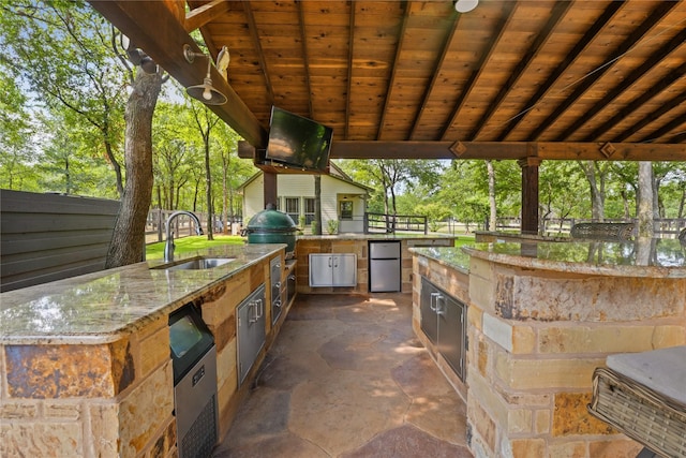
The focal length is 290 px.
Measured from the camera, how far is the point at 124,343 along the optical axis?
95 cm

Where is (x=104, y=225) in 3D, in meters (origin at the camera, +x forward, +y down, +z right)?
(5.33, -0.06, -4.36)

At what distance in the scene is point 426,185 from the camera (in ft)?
70.1

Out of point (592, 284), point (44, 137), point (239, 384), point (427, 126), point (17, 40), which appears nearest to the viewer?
point (592, 284)

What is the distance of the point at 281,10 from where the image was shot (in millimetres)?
2730

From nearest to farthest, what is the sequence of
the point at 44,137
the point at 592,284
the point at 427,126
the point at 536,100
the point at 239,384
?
the point at 592,284, the point at 239,384, the point at 536,100, the point at 427,126, the point at 44,137

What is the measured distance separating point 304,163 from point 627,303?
3982 millimetres

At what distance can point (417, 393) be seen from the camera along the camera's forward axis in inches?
91.7

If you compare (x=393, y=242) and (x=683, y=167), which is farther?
(x=683, y=167)

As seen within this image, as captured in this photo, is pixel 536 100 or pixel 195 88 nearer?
pixel 195 88

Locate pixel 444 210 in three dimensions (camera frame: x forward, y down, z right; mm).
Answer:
(21000, -1312, 7292)

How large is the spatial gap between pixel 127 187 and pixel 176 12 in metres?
3.11

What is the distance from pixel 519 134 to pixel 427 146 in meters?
1.65

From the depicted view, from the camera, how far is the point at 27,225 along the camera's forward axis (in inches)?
144

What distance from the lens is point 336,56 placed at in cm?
331

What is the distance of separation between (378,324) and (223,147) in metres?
13.3

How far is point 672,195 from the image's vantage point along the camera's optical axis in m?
18.8

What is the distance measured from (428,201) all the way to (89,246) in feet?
78.0

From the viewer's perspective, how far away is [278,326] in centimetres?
352

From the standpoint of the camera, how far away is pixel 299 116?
4.27 metres

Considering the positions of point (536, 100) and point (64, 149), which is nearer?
point (536, 100)

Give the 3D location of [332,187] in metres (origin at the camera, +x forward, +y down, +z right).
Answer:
(15.07, -2.16, -0.53)

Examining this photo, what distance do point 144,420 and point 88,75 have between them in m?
9.13
